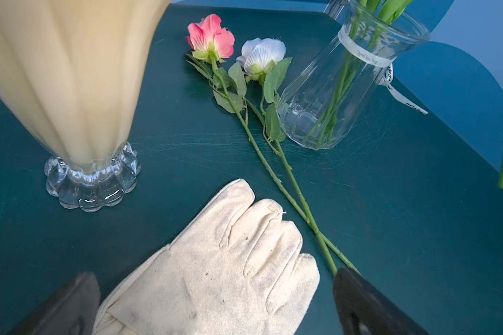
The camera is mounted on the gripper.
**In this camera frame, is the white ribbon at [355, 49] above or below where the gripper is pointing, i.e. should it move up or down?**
up

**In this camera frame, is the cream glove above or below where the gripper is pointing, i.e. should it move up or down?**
down

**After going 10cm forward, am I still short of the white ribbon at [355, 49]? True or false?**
True.

